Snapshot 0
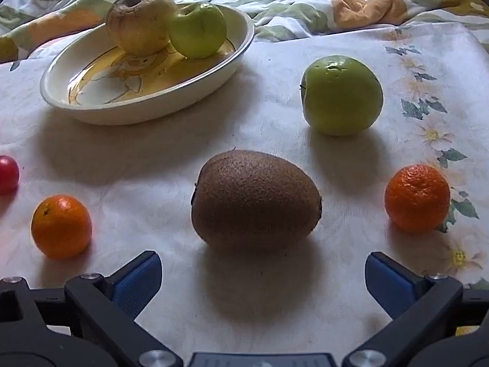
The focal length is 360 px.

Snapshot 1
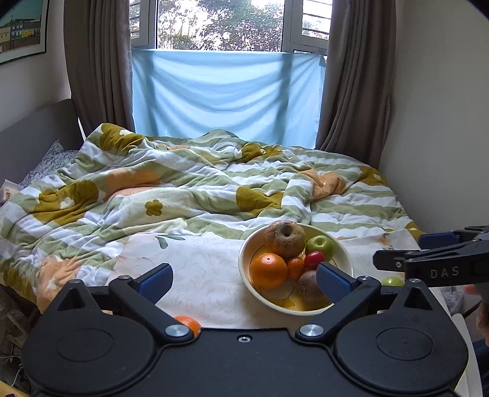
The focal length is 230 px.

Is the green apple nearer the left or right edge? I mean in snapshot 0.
Right.
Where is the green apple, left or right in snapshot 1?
Right.
